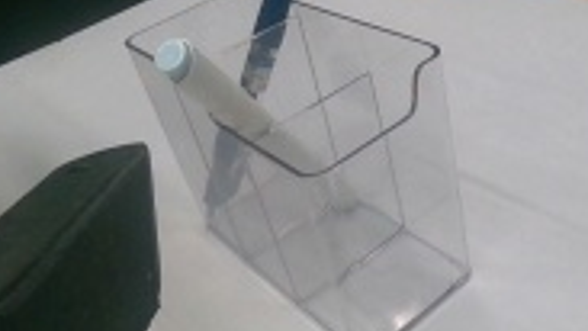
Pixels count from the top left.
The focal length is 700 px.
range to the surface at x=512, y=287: 0.266 metres.
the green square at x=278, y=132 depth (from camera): Green square not found.
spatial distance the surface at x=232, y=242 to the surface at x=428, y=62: 0.137 metres.
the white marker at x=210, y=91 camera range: 0.218 metres.
